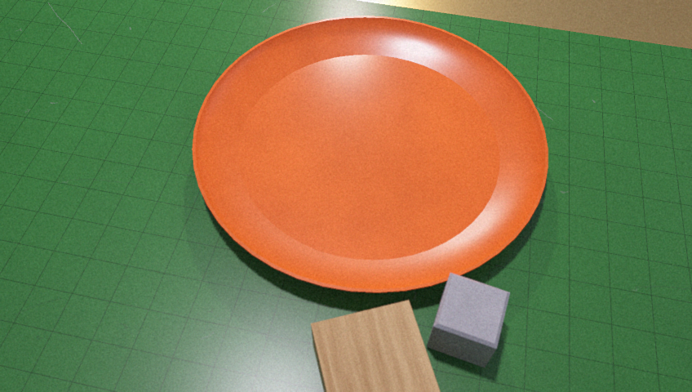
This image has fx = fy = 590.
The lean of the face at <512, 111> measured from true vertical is 63°.
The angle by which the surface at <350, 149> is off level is 0°.
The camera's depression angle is 56°.
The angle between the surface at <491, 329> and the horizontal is 0°.
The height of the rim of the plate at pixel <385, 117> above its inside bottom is 0.4in.
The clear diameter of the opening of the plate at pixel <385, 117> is 6.4in.
